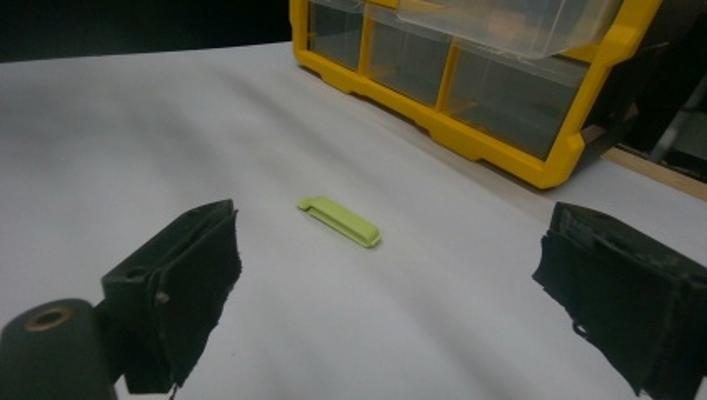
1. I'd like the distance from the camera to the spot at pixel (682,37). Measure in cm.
30.4 cm
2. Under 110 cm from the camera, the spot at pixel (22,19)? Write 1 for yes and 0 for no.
1
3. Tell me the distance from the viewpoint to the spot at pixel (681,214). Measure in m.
0.306 m
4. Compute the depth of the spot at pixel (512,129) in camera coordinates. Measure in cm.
31.6 cm
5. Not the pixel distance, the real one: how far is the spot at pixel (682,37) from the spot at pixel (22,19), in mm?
706 mm
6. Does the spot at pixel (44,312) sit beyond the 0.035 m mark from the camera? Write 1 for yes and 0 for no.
1
